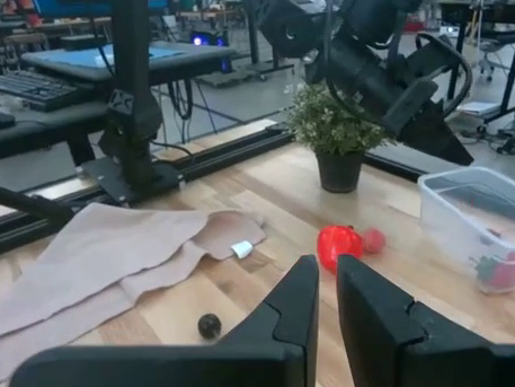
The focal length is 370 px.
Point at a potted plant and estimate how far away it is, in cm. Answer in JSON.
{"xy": [339, 135], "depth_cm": 52.6}
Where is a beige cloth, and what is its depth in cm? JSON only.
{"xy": [124, 252], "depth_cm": 50.3}
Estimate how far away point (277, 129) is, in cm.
87.9
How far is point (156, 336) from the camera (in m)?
0.390
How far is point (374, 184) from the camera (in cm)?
65.7
